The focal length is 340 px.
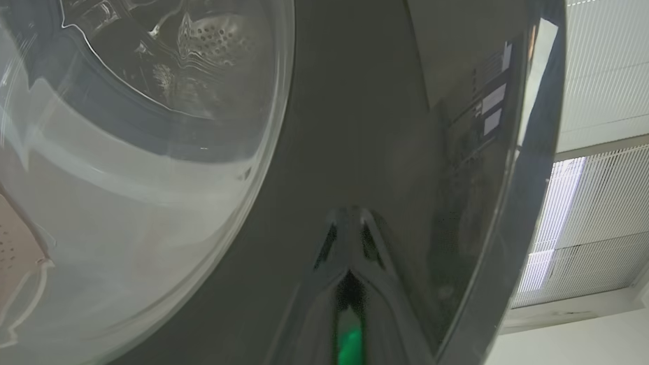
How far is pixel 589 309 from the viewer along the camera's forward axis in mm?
2256

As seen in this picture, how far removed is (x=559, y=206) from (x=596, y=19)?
1054 mm

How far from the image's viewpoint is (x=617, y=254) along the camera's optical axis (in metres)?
2.045

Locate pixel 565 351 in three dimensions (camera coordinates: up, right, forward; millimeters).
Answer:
(-1063, 1506, 2068)

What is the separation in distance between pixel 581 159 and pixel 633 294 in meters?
1.458

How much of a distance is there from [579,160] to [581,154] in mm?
48

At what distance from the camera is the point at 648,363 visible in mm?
1879

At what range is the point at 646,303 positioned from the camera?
2166mm

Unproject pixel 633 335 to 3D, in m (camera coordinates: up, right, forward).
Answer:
(-0.970, 1.937, 2.013)

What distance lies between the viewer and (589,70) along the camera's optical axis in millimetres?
1198

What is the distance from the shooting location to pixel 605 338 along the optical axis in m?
2.050

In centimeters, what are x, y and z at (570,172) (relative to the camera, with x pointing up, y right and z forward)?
(4.7, 122.6, 161.3)

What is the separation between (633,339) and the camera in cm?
199.5

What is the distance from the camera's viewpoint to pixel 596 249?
2.013m

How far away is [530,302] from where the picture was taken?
7.811 feet
